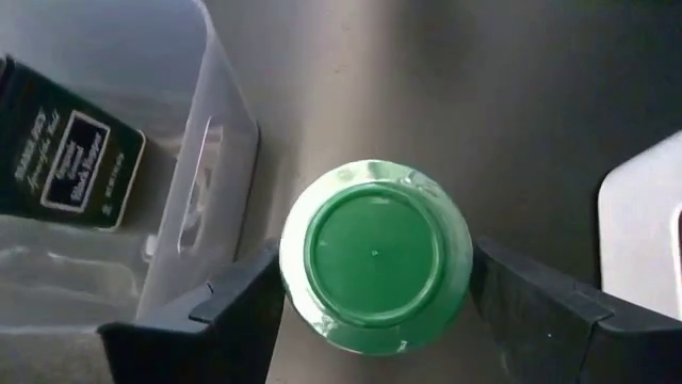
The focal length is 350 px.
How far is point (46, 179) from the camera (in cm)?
14.3
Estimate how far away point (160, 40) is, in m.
0.15
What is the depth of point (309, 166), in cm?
19.8
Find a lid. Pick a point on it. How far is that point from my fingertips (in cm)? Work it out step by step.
Where the fingertips would meet: at (376, 255), depth ≈ 11.0 cm
Lid: at (290, 280), depth ≈ 8.4 cm
Ahead = object depth − fingertip depth = 8.4 − 11.0 = -2.6 cm
Right of the fingertips ≈ -2.3 cm
Down from the fingertips ≈ 0.2 cm
Total distance = √(ahead² + right² + down²) = √((-2.6)² + (-2.3)² + 0.2²) = 3.5 cm
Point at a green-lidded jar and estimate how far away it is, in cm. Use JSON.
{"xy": [372, 251], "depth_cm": 8.2}
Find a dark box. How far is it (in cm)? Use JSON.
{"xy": [64, 160], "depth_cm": 14.9}
